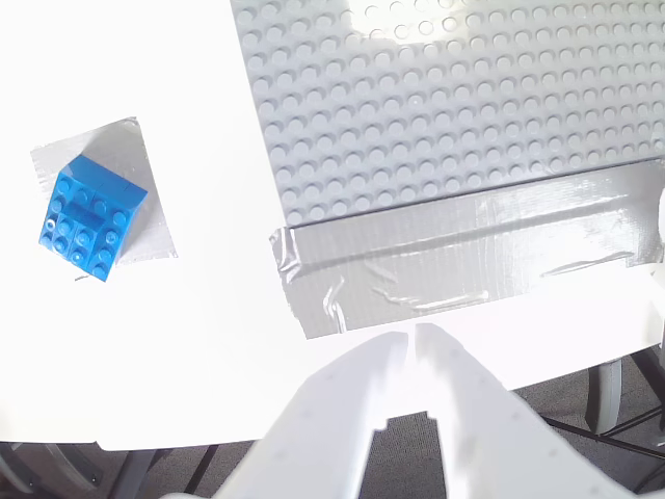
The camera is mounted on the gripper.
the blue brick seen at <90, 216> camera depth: 172 mm
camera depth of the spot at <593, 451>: 1207 mm
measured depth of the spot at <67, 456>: 368 mm
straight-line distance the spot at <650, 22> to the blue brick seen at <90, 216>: 215 mm
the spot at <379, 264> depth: 213 mm
